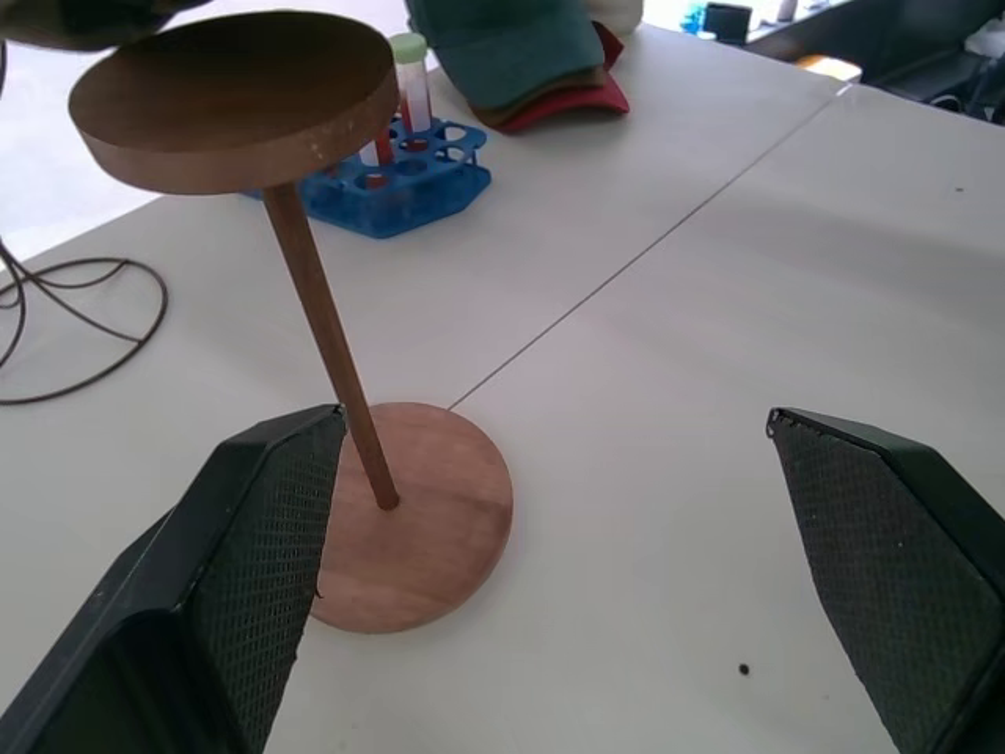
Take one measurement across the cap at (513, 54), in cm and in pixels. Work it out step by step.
Real size ≈ 17.2 cm
Opposite edges: (437, 54), (602, 54)
Apparent size = 602 − 437 = 165 px
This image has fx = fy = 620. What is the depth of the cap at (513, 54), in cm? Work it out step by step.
Distance = focal length × real size / apparent size = 620 × 17.2 / 165 = 64.6 cm
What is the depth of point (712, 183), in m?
0.563
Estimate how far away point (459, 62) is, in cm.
63.4
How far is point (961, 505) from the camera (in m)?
0.067
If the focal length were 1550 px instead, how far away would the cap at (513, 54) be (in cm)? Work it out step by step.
Distance = focal length × real size / apparent size = 1550 × 17.2 / 165 = 161.6 cm
